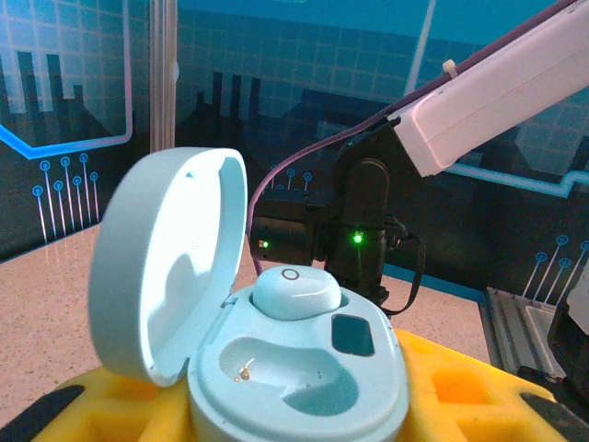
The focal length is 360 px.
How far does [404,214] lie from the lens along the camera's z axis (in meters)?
0.683

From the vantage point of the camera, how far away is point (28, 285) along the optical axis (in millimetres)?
492

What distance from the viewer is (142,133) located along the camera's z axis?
766 millimetres

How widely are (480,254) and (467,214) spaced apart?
0.082m

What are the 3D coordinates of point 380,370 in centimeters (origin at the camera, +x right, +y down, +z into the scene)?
(1.5, 2.6, 6.3)

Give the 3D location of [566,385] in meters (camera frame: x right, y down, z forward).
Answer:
(0.293, 0.178, 0.382)

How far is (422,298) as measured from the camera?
609mm

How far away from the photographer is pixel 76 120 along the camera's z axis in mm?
617

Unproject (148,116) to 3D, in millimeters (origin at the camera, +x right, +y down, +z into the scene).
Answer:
(-316, -225, 773)

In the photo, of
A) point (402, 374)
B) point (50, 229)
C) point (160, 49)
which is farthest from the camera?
point (160, 49)

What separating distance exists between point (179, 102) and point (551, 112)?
0.696m

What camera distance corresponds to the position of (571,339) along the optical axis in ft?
1.119

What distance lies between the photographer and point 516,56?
24.6cm

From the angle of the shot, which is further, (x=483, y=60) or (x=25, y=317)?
(x=25, y=317)

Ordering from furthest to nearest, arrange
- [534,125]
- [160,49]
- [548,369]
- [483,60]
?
1. [160,49]
2. [534,125]
3. [548,369]
4. [483,60]

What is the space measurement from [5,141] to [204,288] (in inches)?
23.59

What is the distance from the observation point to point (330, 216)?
315mm

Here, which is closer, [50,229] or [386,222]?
[386,222]

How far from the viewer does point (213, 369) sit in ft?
0.192

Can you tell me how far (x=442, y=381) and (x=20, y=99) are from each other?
2.178 ft

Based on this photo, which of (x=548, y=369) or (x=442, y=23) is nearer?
(x=548, y=369)

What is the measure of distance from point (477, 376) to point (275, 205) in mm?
268

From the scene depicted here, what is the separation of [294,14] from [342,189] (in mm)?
490
